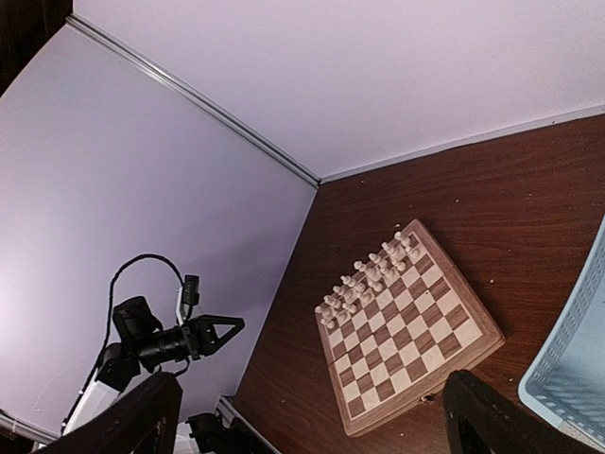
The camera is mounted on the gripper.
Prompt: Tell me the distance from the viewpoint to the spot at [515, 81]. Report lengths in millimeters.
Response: 436 mm

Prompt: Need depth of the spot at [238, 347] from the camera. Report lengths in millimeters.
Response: 823 mm

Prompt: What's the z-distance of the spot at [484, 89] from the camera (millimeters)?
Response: 486 mm

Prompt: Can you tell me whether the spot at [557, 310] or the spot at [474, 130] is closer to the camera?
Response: the spot at [557, 310]

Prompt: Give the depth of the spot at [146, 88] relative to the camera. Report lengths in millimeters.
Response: 759 mm

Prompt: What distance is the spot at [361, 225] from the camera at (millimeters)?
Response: 735 mm

